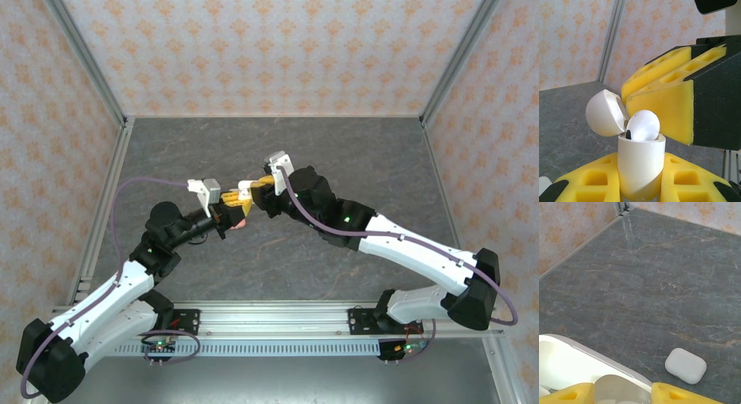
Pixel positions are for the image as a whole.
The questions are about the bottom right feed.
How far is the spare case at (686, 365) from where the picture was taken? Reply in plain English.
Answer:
From where the picture was taken, the spare case at (686, 365) is about 15.7 inches away.
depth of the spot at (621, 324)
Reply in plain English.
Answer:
The z-distance from the camera to the spot at (621, 324) is 19.5 inches.
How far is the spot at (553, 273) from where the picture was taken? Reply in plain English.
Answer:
Seen from the camera, the spot at (553, 273) lies at a depth of 25.1 inches.
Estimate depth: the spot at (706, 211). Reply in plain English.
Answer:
Looking through the camera, the spot at (706, 211) is about 26.2 inches away.
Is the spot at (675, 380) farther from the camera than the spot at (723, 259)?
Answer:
no
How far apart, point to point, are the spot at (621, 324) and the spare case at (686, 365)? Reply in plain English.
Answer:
The straight-line distance between the spot at (621, 324) and the spare case at (686, 365) is 6.0 inches.
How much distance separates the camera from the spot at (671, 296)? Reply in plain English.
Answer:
From where the picture was taken, the spot at (671, 296) is about 20.6 inches away.
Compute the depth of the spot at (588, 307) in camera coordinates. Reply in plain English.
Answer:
Seen from the camera, the spot at (588, 307) lies at a depth of 21.2 inches.
